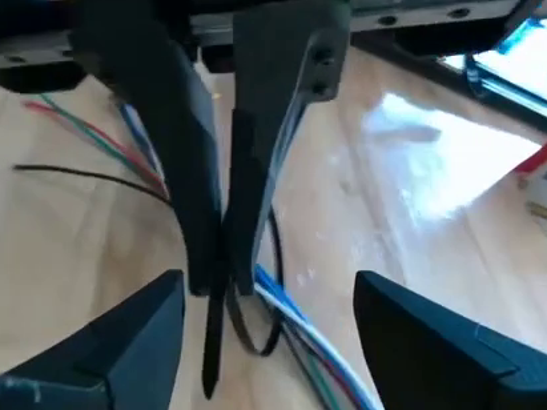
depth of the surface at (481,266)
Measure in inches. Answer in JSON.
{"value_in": 12.4}
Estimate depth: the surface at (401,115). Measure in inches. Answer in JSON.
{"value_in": 16.1}
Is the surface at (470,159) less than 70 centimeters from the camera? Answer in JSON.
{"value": true}
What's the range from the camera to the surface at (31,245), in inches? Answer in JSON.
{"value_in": 6.5}
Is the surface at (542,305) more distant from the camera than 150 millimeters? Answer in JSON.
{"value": true}
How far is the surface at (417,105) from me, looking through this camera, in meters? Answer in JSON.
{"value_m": 0.439}
